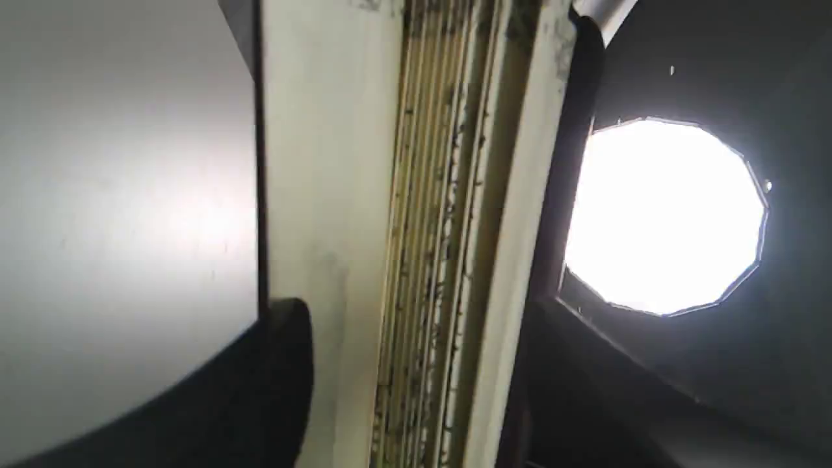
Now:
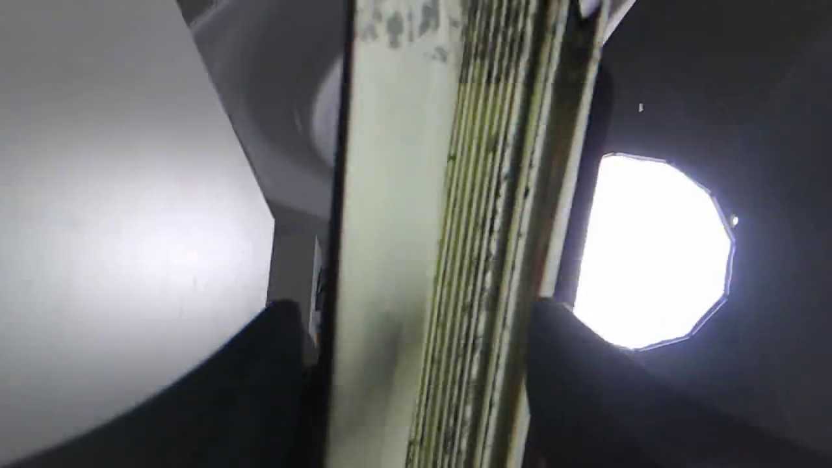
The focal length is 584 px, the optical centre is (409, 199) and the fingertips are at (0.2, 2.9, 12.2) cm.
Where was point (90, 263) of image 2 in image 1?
[122, 221]
